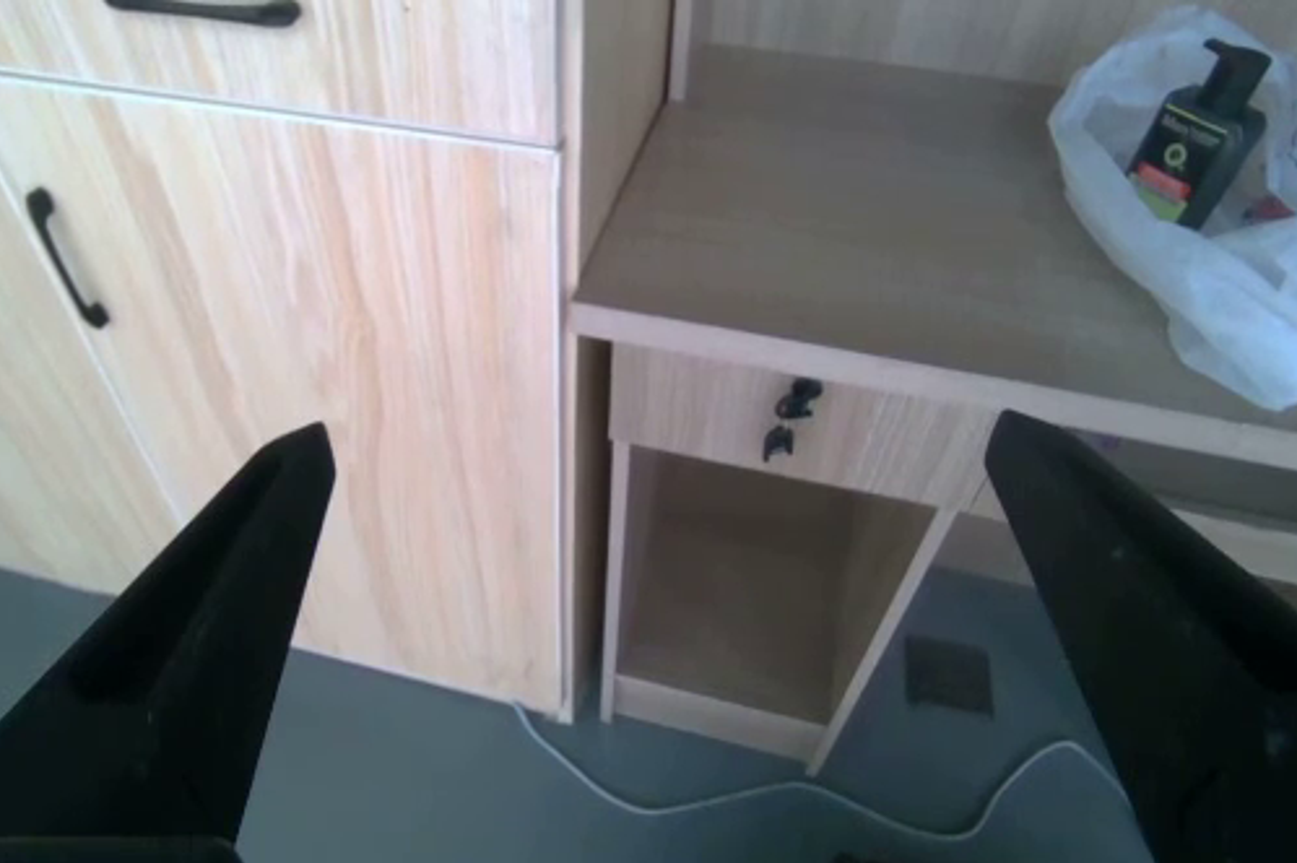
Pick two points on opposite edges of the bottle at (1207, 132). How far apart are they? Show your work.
Actual span ~ 6.8 cm
Endpoints: (1162, 103), (1245, 157)
Span in pixels = sqrt((1245 - 1162)**2 + (157 - 103)**2) = 99 px
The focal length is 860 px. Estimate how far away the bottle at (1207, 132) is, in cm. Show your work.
Distance = focal length * actual span / span in pixels = 860 * 6.8 / 99 = 59.1 cm
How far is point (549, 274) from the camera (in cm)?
58.7
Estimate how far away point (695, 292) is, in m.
0.613
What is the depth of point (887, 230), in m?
0.666
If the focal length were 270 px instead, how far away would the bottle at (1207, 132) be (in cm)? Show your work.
Distance = focal length * actual span / span in pixels = 270 * 6.8 / 99 = 18.5 cm
